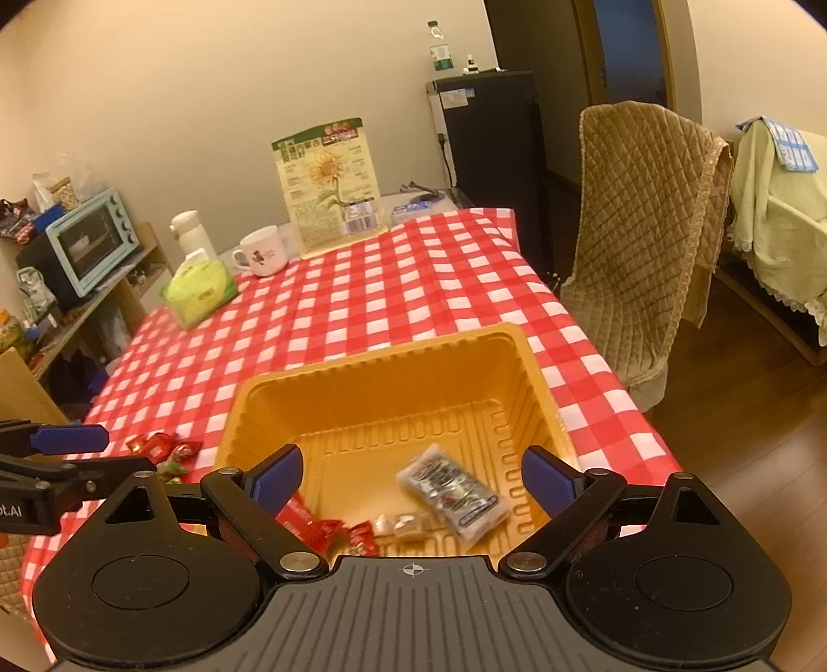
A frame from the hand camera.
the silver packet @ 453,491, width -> 4.1 cm.
